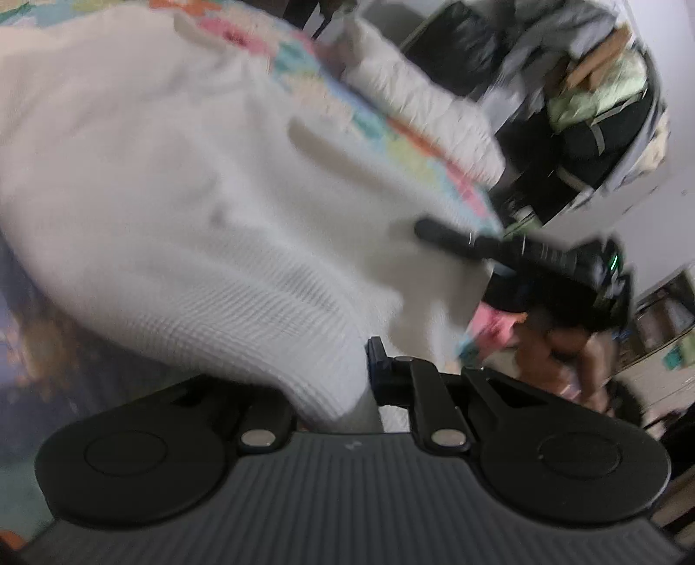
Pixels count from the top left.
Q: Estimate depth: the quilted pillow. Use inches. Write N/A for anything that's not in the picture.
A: 24.7in.
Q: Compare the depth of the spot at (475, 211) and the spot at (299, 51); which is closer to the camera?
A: The spot at (299, 51).
